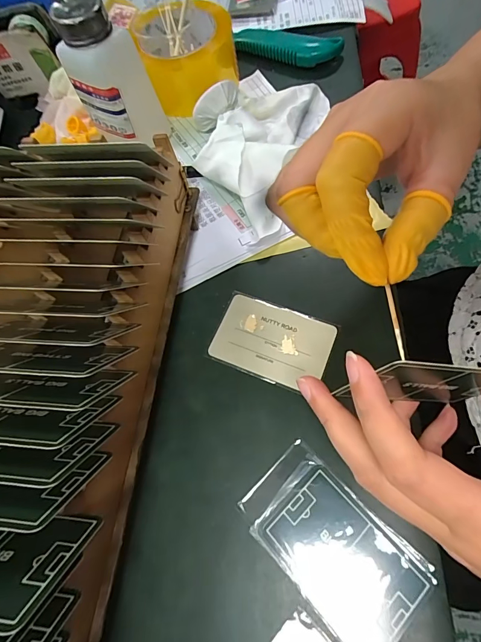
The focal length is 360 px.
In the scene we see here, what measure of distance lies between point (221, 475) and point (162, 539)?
49mm

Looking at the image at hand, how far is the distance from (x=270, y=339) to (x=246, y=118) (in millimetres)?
202

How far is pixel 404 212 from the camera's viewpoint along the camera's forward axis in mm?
149

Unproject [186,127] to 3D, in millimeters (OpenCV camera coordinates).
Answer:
(-57, -206, 369)

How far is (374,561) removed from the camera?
0.21 meters

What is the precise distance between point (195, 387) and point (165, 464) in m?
0.05

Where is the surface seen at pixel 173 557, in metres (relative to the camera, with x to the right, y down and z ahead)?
(-0.039, 0.141, 0.227)

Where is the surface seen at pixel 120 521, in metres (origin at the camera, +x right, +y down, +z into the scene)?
(-0.069, 0.116, 0.221)

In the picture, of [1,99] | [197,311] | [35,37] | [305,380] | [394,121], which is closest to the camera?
[394,121]

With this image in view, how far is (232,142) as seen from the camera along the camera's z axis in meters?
0.30

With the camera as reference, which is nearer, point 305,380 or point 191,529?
point 305,380

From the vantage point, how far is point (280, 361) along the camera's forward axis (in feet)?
0.86

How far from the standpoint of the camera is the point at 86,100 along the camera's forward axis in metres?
0.31

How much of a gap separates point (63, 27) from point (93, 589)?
0.37 metres

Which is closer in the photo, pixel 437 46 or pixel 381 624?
pixel 381 624

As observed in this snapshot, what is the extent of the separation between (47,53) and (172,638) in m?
0.50

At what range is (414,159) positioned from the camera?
156 millimetres

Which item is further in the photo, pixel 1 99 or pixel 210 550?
pixel 1 99

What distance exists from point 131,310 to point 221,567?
0.17 metres

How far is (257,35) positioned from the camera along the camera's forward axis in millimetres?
384

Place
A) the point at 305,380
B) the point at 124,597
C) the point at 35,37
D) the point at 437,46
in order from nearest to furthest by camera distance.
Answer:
1. the point at 305,380
2. the point at 124,597
3. the point at 35,37
4. the point at 437,46

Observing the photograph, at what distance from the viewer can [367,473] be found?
0.534 ft

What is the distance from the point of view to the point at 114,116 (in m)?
0.31
